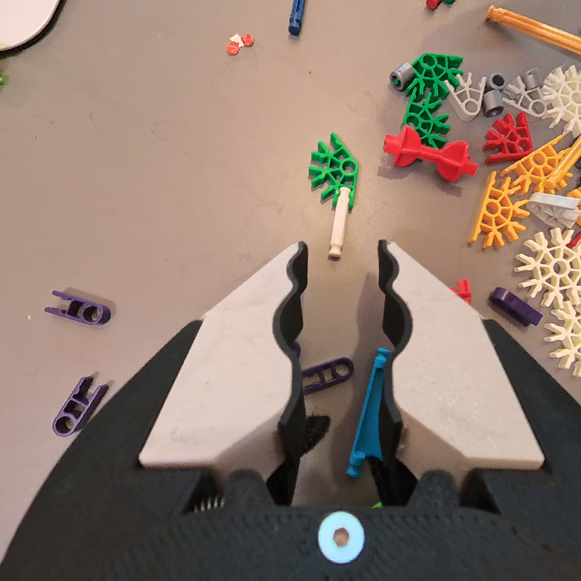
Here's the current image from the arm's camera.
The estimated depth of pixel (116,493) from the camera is 63 millimeters.
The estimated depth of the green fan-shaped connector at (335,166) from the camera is 178 millimeters.
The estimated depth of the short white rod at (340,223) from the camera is 168 millimeters.
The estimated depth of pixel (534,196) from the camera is 159 millimeters.
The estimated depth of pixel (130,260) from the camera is 179 millimeters.
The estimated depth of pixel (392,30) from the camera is 185 millimeters.
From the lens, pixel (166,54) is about 191 millimeters away.
